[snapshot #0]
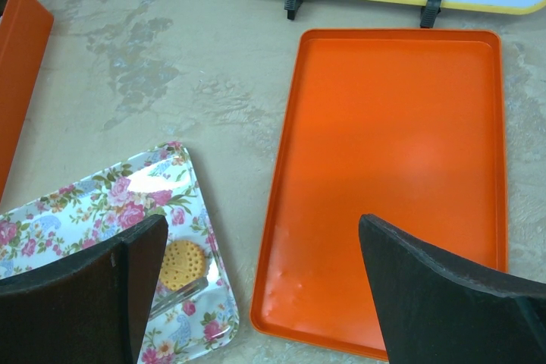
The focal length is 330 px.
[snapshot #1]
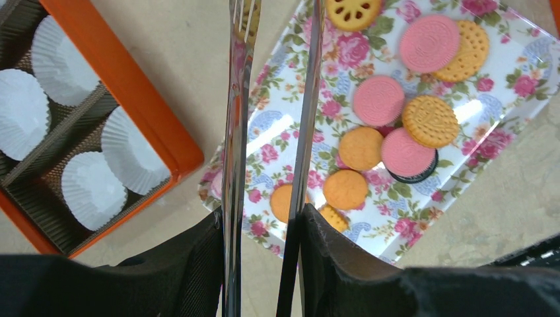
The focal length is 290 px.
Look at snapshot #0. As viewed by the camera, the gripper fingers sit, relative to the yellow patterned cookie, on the right.
